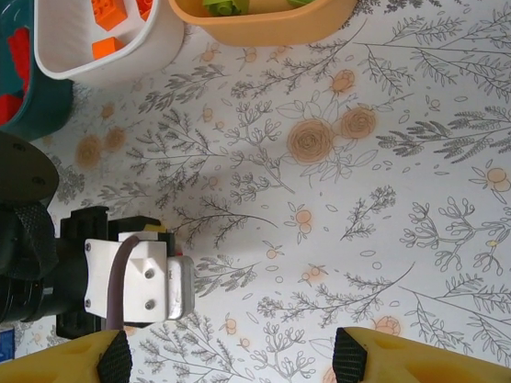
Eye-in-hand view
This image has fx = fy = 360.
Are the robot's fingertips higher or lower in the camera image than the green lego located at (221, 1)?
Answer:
lower
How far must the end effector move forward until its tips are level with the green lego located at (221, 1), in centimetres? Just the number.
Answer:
30.0
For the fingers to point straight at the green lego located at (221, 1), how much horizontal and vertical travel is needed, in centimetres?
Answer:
left by 0.4, up by 10.5
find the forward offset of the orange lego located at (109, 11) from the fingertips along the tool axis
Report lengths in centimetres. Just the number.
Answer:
38.6
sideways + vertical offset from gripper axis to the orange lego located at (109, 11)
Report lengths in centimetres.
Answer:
left by 13.0, up by 10.3
